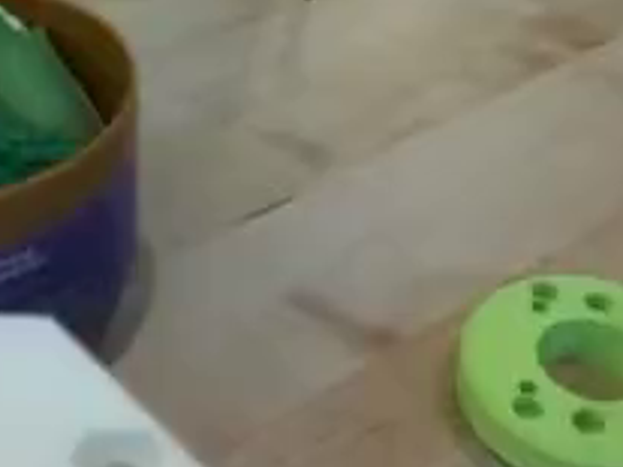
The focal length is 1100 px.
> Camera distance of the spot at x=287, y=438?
about 37.0 cm
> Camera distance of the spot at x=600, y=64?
about 57.3 cm
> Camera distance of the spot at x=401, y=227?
about 46.1 cm
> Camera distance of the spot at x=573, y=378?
about 39.3 cm
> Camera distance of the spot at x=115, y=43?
about 37.7 cm
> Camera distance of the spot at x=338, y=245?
about 44.8 cm
